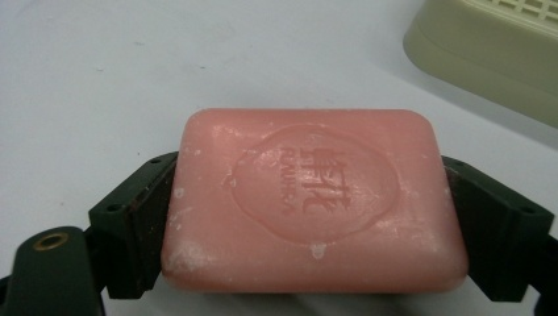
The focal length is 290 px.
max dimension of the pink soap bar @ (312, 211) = 70 mm
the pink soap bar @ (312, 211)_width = 46 mm
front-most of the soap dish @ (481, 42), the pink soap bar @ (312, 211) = The pink soap bar
